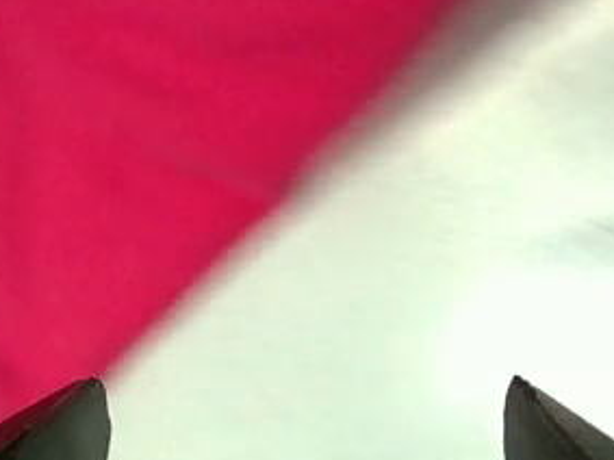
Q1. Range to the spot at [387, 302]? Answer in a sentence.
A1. I'd estimate 9 inches.

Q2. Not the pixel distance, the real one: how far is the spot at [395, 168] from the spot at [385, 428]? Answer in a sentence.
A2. It comes to 3 inches.

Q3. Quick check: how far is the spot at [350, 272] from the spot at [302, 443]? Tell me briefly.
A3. Roughly 3 inches in a straight line.

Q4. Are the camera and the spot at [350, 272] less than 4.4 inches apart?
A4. no

